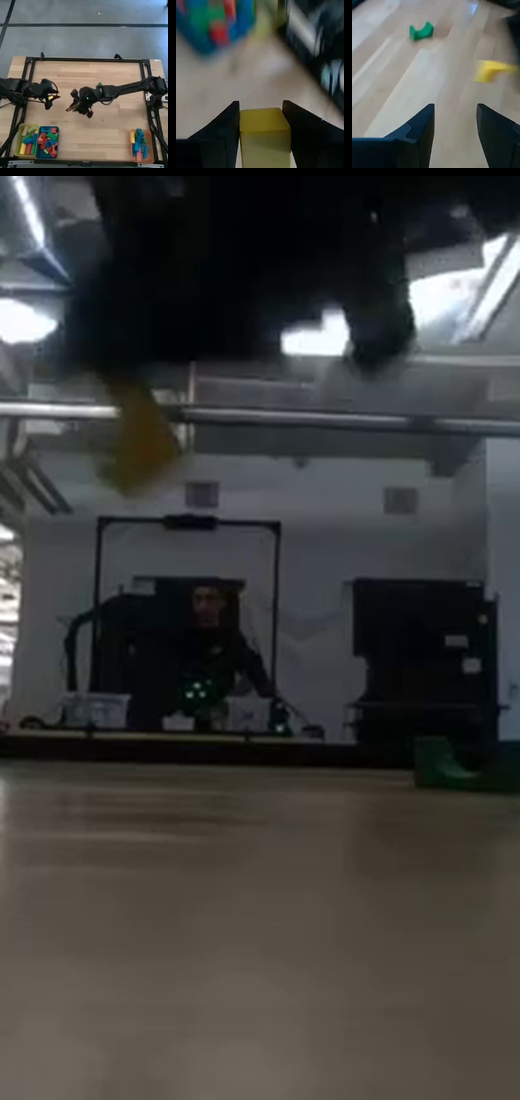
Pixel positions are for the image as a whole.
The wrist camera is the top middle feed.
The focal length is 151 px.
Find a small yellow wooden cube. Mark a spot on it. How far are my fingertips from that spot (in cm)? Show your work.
Where the fingertips would meet: pixel (259, 110), depth ~ 10.9 cm
Small yellow wooden cube: pixel (264, 131), depth ~ 8.4 cm
Forward = object depth - fingertip depth = 8.4 - 10.9 = -2.5 cm
Right of the fingertips ~ 0.1 cm
Down from the fingertips ~ 0.8 cm
Distance = sqrt(forward**2 + right**2 + down**2) = sqrt((-2.5)**2 + 0.1**2 + 0.8**2) = 2.6 cm
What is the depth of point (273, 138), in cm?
8.6
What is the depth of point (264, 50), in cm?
37.1
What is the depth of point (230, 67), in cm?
30.4
